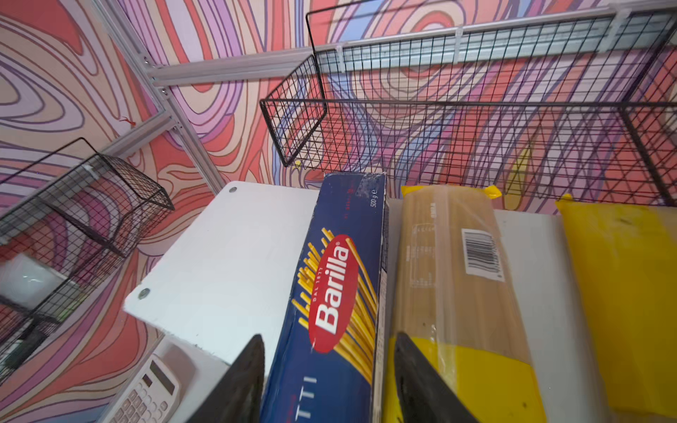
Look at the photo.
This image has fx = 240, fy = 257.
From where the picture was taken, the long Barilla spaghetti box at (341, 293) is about 166 mm away.
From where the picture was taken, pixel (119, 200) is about 528 mm away.
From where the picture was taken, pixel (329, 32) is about 365 mm away.
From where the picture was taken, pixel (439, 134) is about 405 mm away.
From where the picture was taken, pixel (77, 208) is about 464 mm away.
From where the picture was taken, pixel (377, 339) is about 154 mm away.
